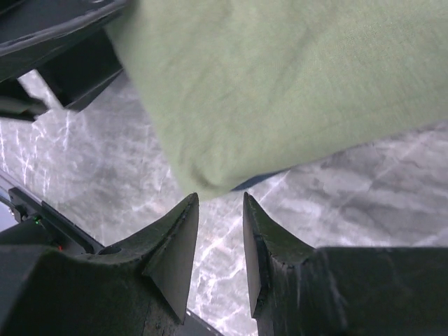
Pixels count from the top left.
If you want to line up with the green cloth at (x=254, y=87), is it a left or a right move?
Right
8 cm forward along the gripper axis — would that still leave it short of the green cloth at (x=254, y=87)?
No
